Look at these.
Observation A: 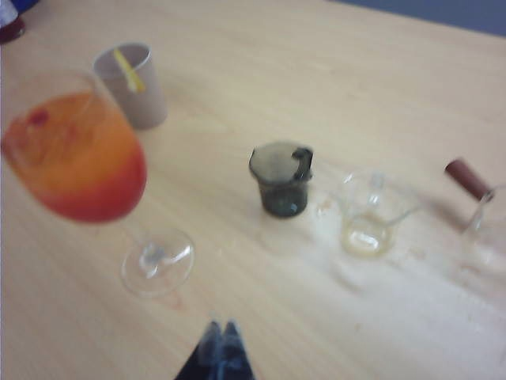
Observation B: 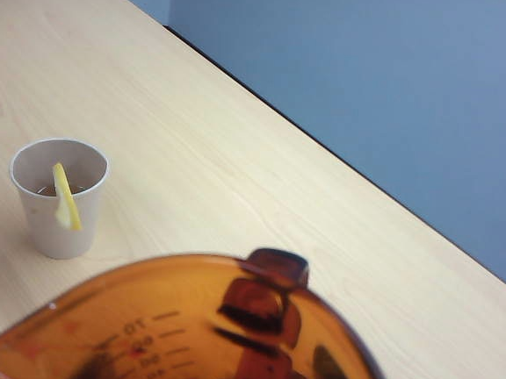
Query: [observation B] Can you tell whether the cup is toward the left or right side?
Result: left
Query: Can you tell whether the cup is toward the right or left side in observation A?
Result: left
